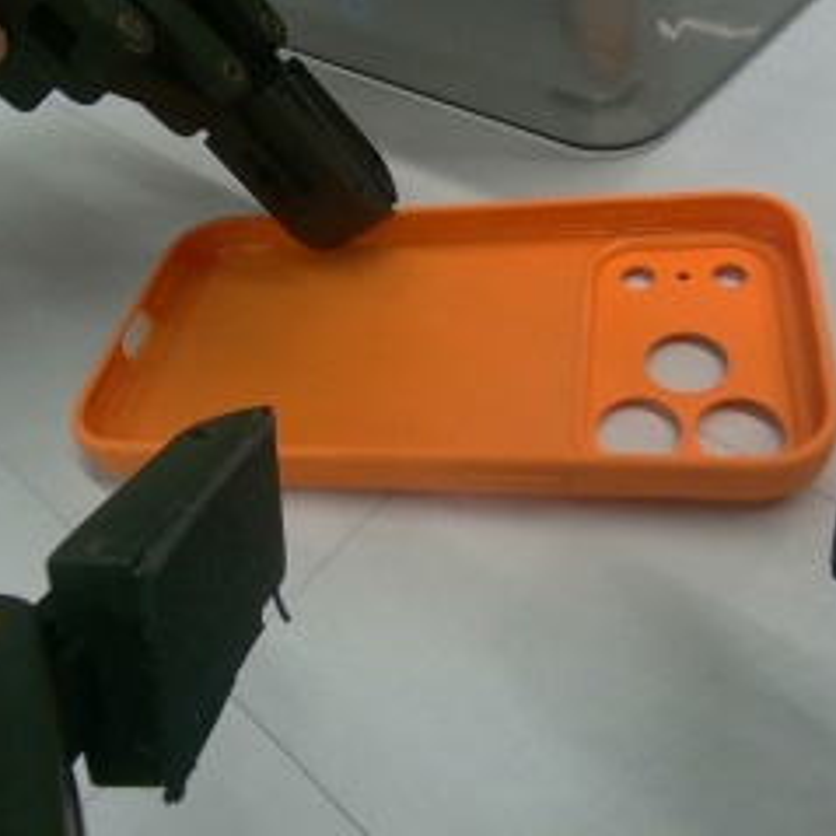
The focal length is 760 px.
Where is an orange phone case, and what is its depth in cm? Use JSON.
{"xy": [449, 348], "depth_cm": 16.8}
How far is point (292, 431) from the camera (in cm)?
16.0
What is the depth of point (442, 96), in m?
0.23
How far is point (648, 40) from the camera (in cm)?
20.4
